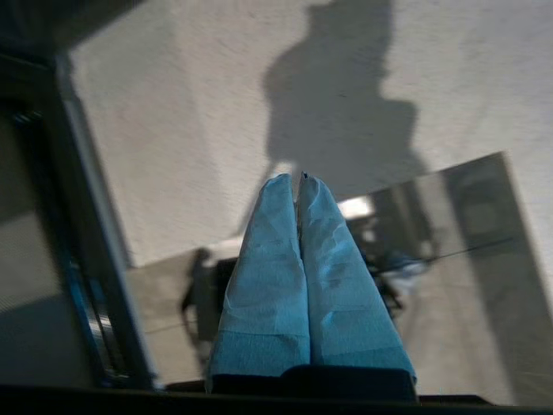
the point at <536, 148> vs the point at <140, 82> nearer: point at <536, 148>
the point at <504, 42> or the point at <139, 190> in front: point at <504, 42>
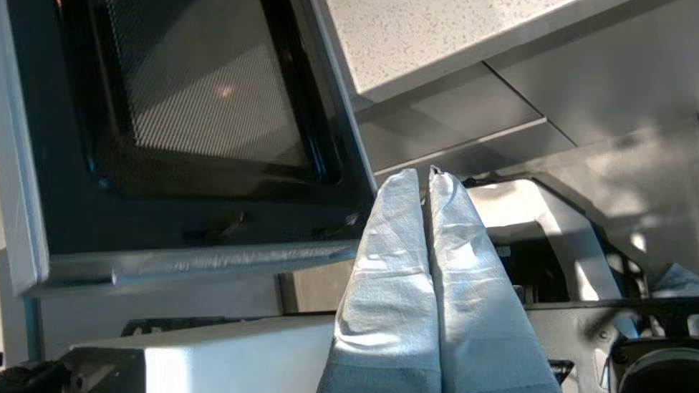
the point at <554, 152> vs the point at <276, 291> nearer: point at <554, 152>
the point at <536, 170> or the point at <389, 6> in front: point at <389, 6>
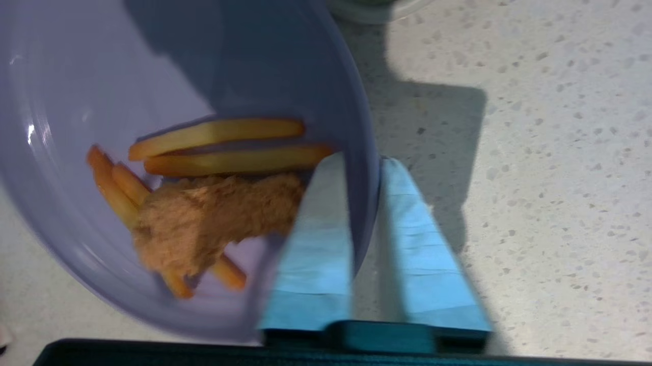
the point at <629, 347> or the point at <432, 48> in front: point at <432, 48>
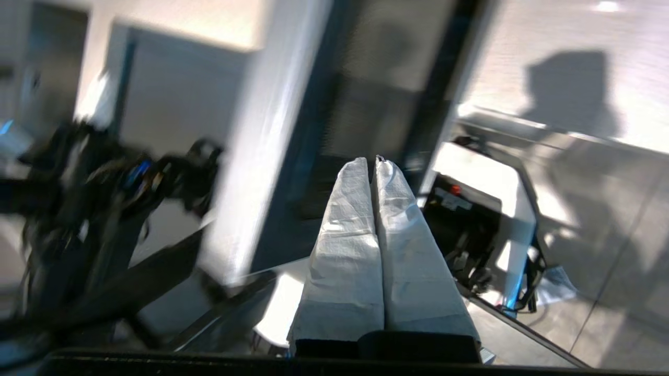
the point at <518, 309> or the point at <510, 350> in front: point at <510, 350>
